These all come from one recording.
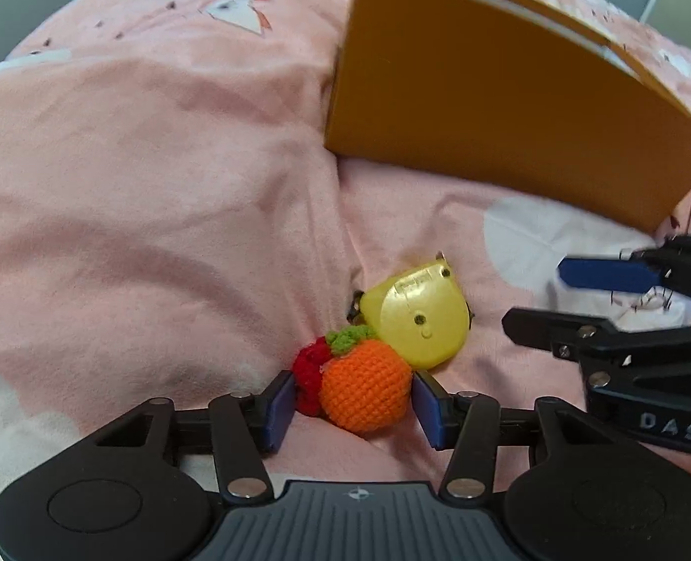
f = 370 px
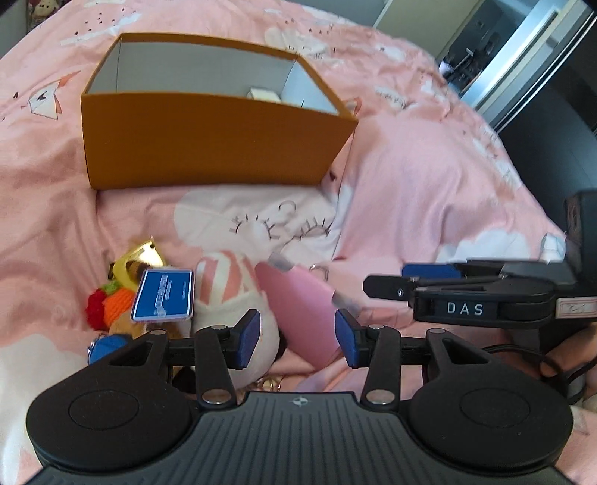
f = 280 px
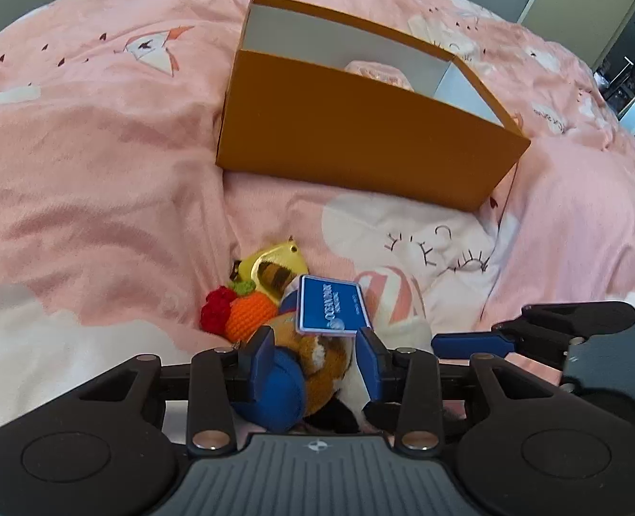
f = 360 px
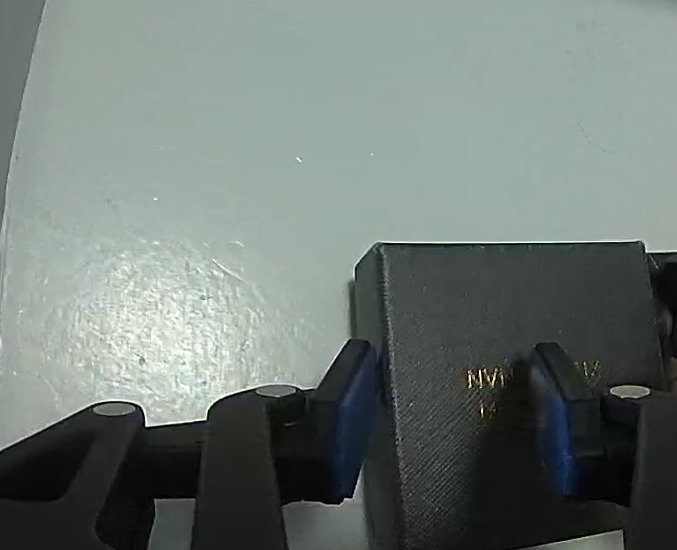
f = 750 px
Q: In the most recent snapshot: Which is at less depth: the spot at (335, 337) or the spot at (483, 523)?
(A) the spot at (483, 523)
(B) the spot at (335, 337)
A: A
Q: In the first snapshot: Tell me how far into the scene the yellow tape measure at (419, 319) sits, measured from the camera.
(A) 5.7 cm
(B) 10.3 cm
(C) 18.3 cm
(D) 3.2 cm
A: C
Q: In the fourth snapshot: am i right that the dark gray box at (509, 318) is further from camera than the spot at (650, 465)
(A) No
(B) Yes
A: B
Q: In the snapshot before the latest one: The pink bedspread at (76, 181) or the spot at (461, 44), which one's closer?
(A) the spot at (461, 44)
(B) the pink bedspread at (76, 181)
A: B
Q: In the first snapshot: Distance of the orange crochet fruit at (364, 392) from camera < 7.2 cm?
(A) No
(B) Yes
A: A
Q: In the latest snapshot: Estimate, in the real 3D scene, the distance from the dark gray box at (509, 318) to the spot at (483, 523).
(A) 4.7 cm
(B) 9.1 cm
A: A
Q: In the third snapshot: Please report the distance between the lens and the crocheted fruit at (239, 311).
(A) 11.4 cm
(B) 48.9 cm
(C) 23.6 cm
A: C
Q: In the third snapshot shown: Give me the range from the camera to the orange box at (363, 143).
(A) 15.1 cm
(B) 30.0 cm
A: B
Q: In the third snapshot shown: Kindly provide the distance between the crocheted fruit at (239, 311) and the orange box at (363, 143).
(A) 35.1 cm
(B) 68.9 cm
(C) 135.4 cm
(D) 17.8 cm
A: D
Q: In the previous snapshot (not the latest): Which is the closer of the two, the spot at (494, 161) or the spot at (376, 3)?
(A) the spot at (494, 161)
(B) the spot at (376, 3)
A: A
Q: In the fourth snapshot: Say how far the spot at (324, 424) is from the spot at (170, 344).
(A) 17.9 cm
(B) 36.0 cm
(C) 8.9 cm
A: C
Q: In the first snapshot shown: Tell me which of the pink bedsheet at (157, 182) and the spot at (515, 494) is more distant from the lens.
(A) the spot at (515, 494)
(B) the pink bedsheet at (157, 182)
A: B
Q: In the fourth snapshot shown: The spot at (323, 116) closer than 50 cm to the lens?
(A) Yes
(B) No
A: A
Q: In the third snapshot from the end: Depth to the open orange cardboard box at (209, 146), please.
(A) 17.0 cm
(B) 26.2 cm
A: B
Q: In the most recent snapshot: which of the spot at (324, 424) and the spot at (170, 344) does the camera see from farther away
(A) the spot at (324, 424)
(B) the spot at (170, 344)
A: B
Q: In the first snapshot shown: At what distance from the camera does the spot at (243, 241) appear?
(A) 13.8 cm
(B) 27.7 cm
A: A
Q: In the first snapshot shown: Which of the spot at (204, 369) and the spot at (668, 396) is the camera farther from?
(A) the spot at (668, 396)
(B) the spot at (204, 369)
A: B
